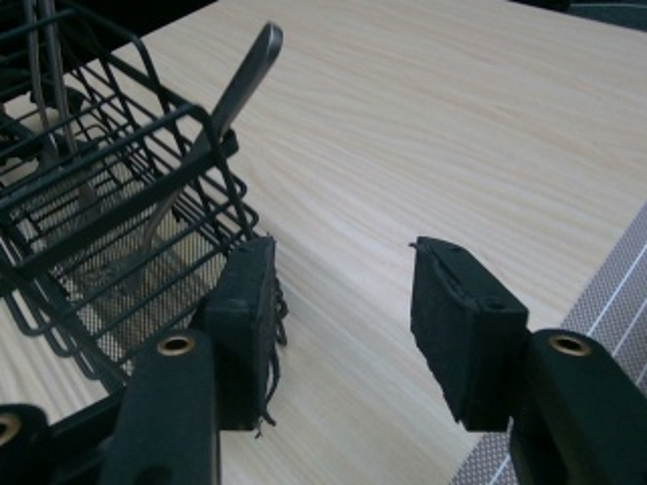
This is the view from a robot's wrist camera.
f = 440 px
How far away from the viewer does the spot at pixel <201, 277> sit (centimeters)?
26.0 centimeters
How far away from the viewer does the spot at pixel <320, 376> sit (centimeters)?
21.8 centimeters
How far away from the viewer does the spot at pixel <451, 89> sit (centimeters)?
36.6 centimeters
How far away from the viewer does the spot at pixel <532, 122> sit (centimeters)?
33.0 centimeters
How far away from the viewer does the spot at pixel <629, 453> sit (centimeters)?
5.0 centimeters
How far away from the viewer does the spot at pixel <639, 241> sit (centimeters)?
25.3 centimeters
